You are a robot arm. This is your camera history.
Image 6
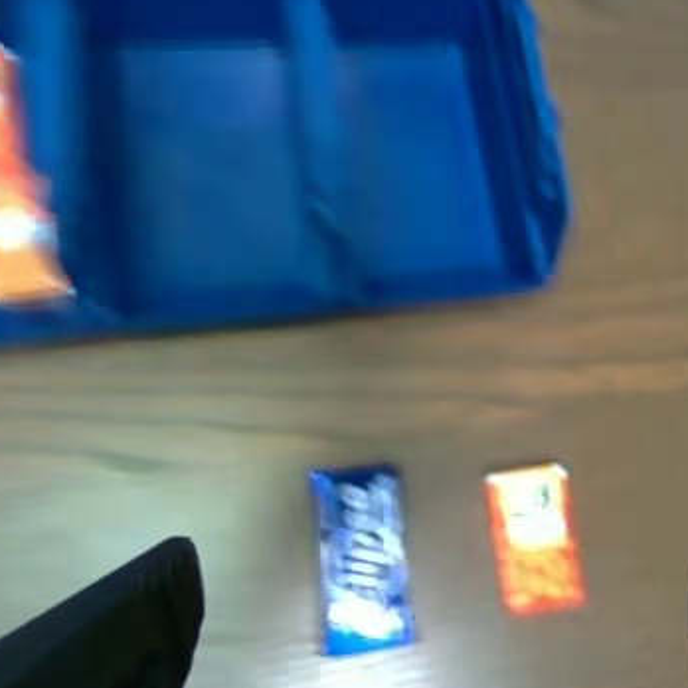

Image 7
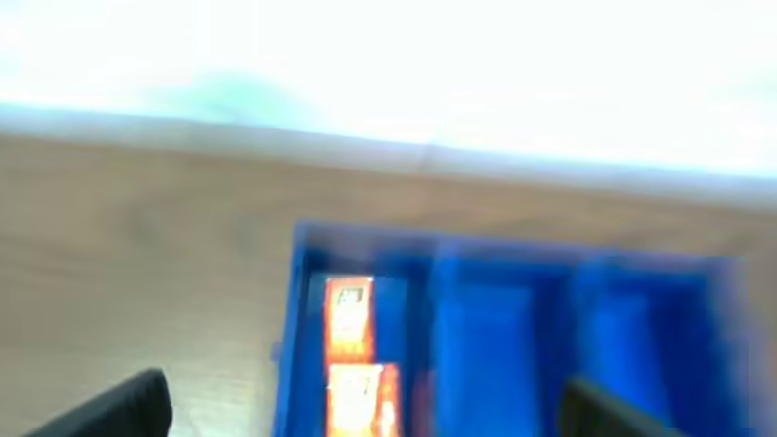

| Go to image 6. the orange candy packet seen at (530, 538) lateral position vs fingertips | right 3.4 cm |
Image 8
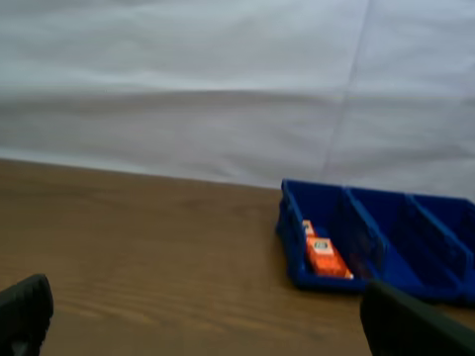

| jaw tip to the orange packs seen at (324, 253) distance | 36.7 cm |
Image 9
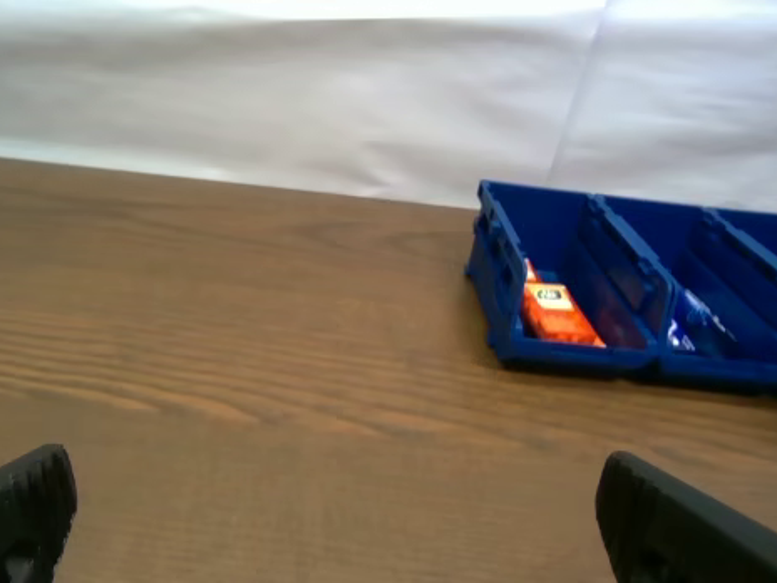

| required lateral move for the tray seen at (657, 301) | right |
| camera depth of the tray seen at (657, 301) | 35.2 cm |
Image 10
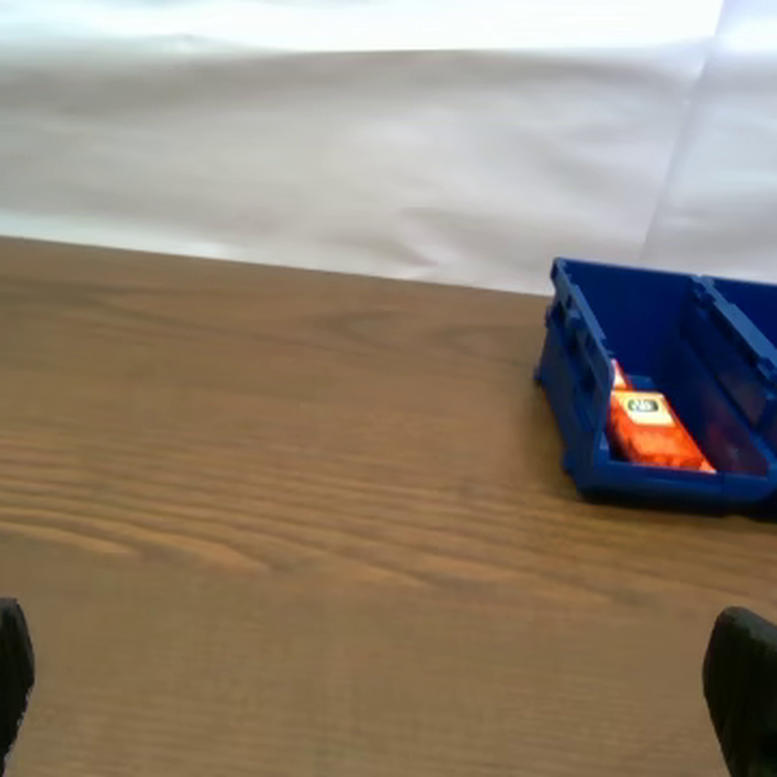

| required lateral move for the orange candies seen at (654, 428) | right |
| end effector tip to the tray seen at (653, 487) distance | 31.0 cm |
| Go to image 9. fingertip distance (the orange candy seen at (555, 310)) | 33.5 cm |
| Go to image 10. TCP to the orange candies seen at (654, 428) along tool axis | 27.6 cm |
